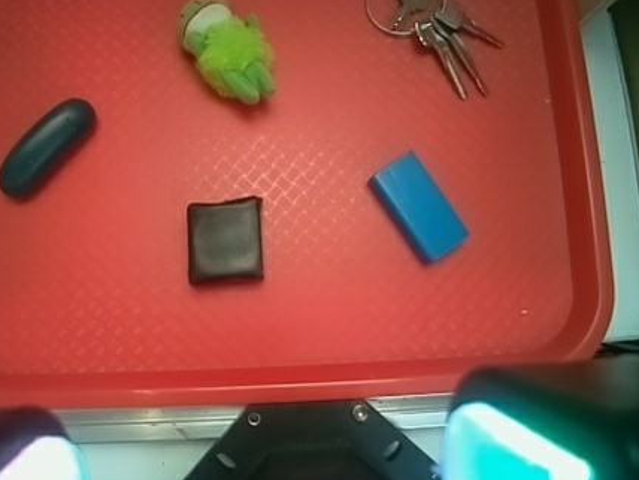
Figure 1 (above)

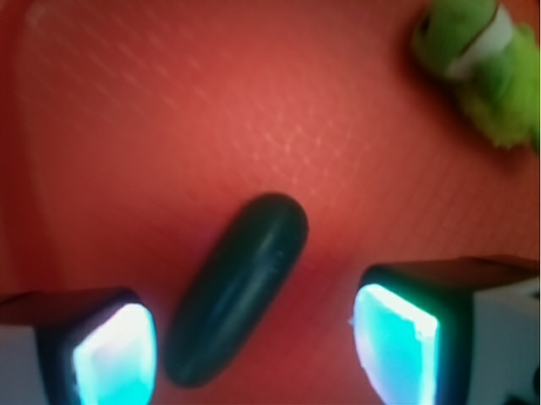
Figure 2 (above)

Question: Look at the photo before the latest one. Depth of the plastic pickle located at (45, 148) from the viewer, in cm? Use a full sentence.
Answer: The distance from the camera to the plastic pickle located at (45, 148) comes out to 26.5 cm.

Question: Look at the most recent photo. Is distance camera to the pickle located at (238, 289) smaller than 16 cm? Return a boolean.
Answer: true

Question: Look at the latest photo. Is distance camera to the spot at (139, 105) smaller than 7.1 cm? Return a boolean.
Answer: false

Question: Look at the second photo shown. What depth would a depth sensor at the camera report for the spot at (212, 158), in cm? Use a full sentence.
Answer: The distance between the lens and the spot at (212, 158) is 10.0 cm.

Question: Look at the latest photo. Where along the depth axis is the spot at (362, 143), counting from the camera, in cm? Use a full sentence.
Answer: As far as I can tell, the spot at (362, 143) is 10.3 cm from the camera.

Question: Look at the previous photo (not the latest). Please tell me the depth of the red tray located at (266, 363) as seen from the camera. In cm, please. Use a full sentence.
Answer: The distance from the camera to the red tray located at (266, 363) is 28.0 cm.

